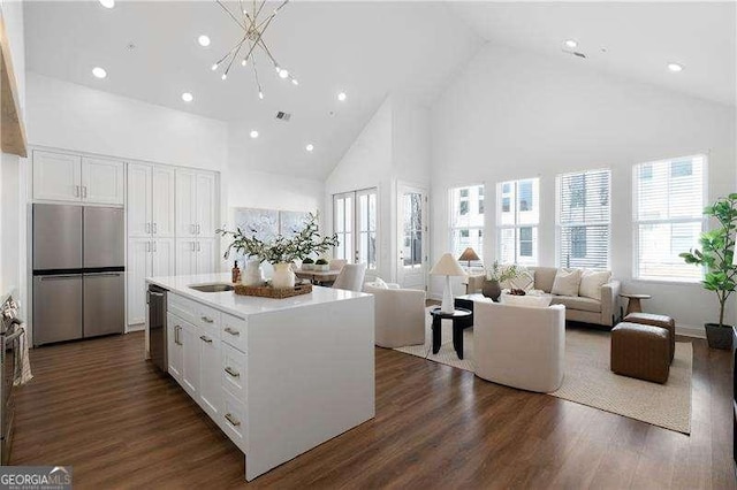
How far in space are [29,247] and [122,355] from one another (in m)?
1.76

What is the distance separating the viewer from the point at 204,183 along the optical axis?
6.00 meters

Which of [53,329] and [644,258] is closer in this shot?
[53,329]

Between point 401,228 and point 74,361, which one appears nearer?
point 74,361

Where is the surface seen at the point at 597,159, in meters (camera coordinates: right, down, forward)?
(3.56, -1.34, 5.71)

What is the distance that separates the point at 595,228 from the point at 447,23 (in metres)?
4.12

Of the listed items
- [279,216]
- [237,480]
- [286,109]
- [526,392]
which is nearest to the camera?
[237,480]

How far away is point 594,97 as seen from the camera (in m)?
5.71

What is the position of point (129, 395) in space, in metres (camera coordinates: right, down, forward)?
(-2.01, 1.26, 3.08)

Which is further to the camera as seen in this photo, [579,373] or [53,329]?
[53,329]

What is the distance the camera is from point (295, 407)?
2164 millimetres

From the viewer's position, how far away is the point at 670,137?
5074 mm

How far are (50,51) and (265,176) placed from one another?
3697 millimetres

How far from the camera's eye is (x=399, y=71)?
6609mm

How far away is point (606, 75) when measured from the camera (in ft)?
18.3

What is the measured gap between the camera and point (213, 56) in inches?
198

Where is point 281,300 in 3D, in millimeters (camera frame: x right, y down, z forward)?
(-570, 366, 2408)

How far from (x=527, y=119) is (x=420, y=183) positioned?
89.6 inches

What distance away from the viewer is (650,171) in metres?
5.30

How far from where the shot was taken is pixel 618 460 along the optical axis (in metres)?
2.13

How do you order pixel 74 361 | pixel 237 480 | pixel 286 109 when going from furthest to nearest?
1. pixel 286 109
2. pixel 74 361
3. pixel 237 480

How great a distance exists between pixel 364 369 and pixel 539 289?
428 cm

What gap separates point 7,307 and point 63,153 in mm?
3340
